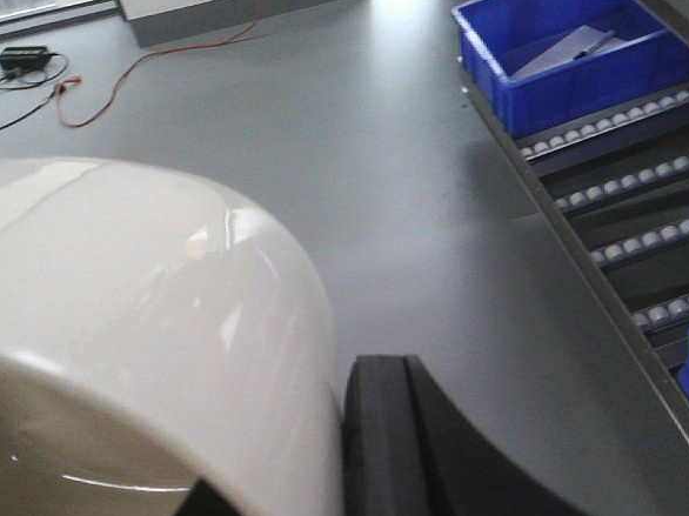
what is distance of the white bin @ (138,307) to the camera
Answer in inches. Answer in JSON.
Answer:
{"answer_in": 3.7}
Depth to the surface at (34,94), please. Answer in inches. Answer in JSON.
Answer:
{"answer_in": 81.0}
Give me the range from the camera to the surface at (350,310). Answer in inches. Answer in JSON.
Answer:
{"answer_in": 53.0}
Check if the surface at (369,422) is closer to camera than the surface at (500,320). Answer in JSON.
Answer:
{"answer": true}
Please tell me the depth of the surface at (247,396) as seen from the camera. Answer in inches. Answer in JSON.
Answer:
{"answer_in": 3.7}
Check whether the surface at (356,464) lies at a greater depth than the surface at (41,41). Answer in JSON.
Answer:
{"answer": false}
